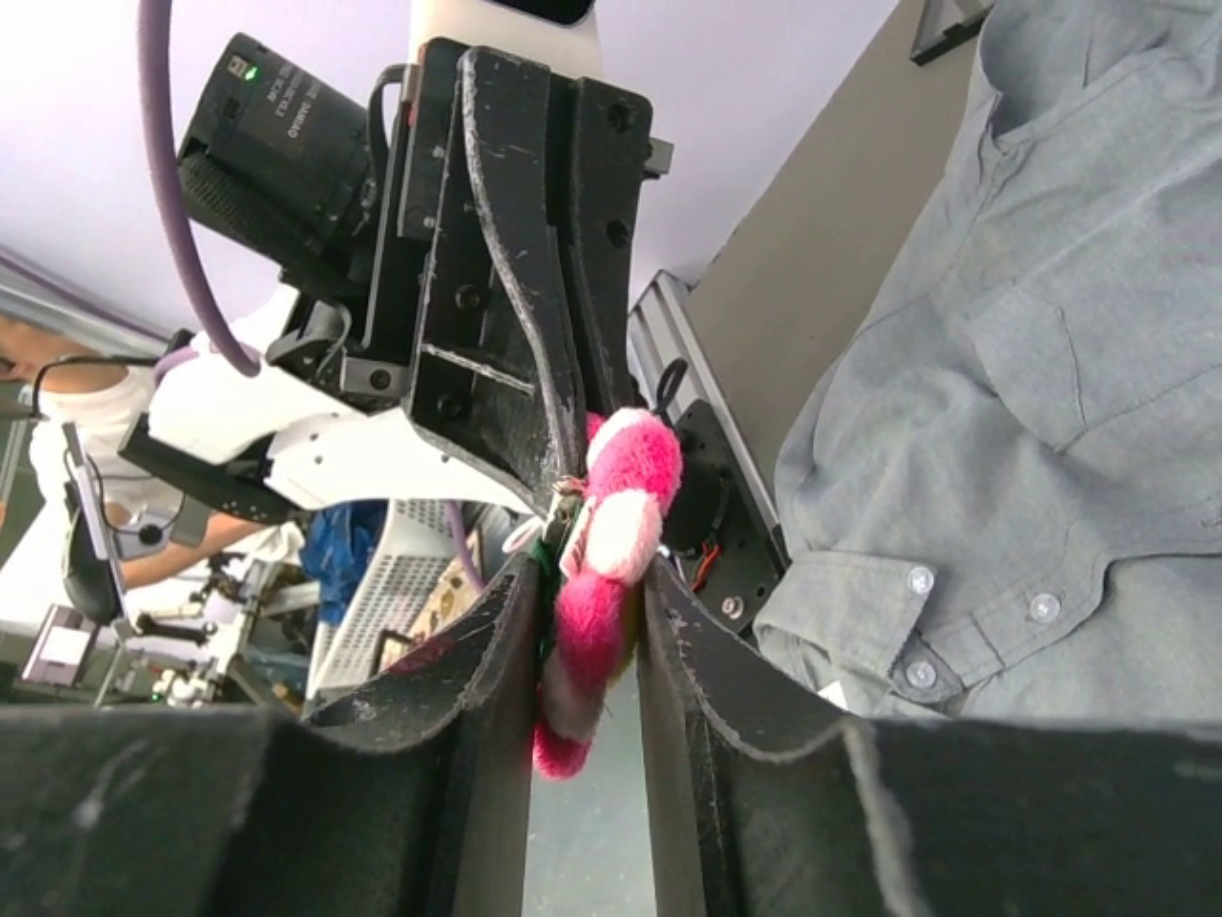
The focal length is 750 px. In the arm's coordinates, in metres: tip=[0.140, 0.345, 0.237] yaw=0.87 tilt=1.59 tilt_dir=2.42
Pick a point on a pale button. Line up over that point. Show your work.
Pale button: at (919, 577)
Going straight down, the gripper lands at: (592, 566)
Offset right in the image: about -0.049 m (measured in the arm's xy plane; from this camera angle, the point appears right of the landing spot)
Offset up in the image: about 0.099 m
Image right, in the arm's axes = (cos(yaw), sin(yaw)) = (cos(0.87), sin(0.87)) = (0.645, 0.764)
Image up, in the arm's axes = (-sin(yaw), cos(yaw)) = (-0.764, 0.645)
Move = offset right * image right + offset up * image up = -0.049 * (0.645, 0.764) + 0.099 * (-0.764, 0.645) = (-0.107, 0.026) m
Goal = tip + move = (0.140, 0.345) + (-0.107, 0.026) = (0.033, 0.371) m
Distance to move = sqrt((-0.107)^2 + 0.026^2) = 0.110 m
Lined up before moving (within 0.02 m)? 0.110 >= 0.02, so no
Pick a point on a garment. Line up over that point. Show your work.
Garment: at (999, 472)
Going straight down, the gripper lands at: (592, 566)
Offset right in the image: about -0.002 m
Offset up in the image: about 0.133 m
Image right, in the arm's axes = (cos(yaw), sin(yaw)) = (cos(0.87), sin(0.87)) = (0.645, 0.764)
Image up, in the arm's axes = (-sin(yaw), cos(yaw)) = (-0.764, 0.645)
Move = offset right * image right + offset up * image up = -0.002 * (0.645, 0.764) + 0.133 * (-0.764, 0.645) = (-0.103, 0.084) m
Goal = tip + move = (0.140, 0.345) + (-0.103, 0.084) = (0.037, 0.429) m
Distance to move = sqrt((-0.103)^2 + 0.084^2) = 0.133 m
Lined up before moving (within 0.02 m)? 0.133 >= 0.02, so no
